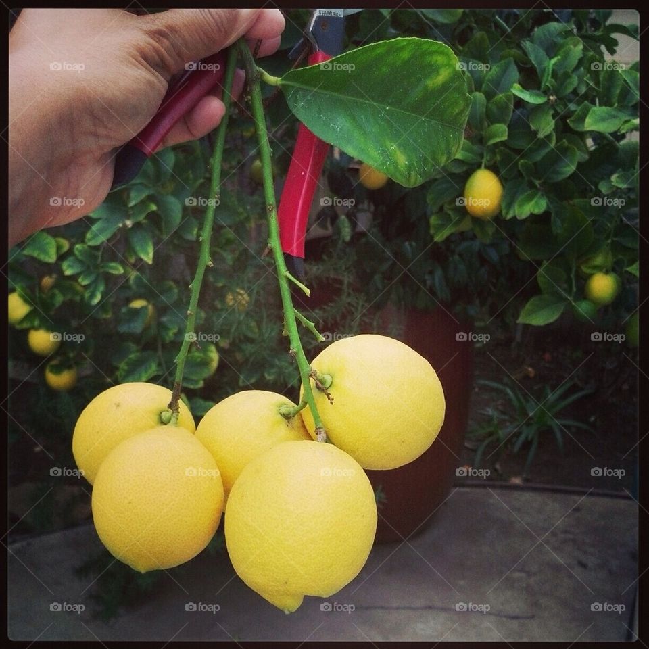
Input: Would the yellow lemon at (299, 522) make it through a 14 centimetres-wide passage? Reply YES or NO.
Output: YES
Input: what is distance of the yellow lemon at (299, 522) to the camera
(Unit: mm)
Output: Roughly 461 millimetres.
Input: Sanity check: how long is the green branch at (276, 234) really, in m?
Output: 0.191 metres end to end.
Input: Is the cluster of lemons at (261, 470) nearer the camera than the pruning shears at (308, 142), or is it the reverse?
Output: The cluster of lemons sits closer.
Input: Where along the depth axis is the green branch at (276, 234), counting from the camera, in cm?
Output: Roughly 49.3 centimetres.
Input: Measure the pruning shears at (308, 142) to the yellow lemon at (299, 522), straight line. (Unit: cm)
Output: Somewhere around 23.0 centimetres.
